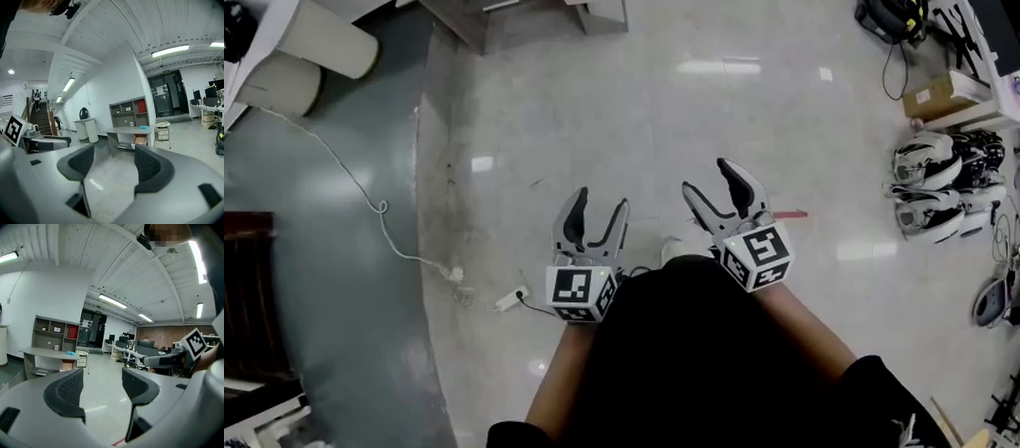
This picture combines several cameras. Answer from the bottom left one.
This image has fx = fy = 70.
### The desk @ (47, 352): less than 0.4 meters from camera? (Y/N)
N

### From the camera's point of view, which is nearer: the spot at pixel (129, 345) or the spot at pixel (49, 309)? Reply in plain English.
The nearer to the camera, of the spot at pixel (129, 345) and the spot at pixel (49, 309), is the spot at pixel (49, 309).

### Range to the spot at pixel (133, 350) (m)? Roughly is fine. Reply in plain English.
In camera coordinates, the spot at pixel (133, 350) has a depth of 2.4 meters.

